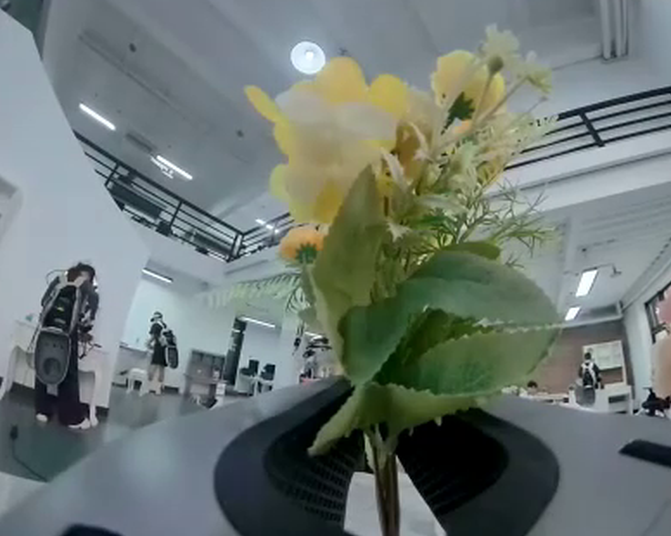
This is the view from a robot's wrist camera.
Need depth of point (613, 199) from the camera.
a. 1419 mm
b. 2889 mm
a.
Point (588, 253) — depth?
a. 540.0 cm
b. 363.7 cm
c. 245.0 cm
c.
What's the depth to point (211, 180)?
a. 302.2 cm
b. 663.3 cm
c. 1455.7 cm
b.
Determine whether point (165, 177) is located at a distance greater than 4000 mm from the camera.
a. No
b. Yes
b.
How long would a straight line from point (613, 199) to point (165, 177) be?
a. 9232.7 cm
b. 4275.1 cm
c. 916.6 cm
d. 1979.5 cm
c.
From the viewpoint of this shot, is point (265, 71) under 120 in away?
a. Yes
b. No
b.
